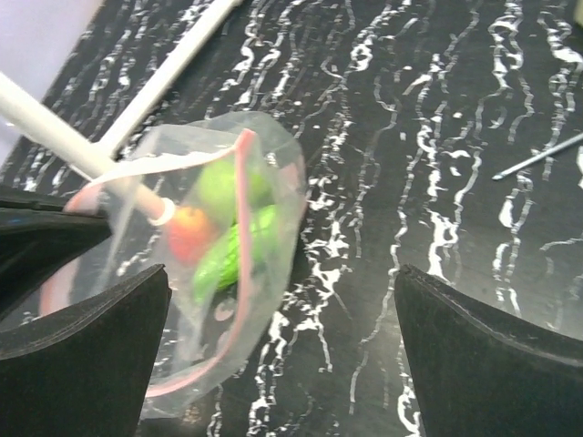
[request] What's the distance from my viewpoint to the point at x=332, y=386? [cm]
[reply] about 35.1 centimetres
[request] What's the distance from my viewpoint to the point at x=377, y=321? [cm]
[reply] about 36.1 centimetres
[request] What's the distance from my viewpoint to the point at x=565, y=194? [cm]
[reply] about 35.3 centimetres
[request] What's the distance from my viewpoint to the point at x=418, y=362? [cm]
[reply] about 12.3 centimetres
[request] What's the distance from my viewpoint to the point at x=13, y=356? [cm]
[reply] about 6.5 centimetres
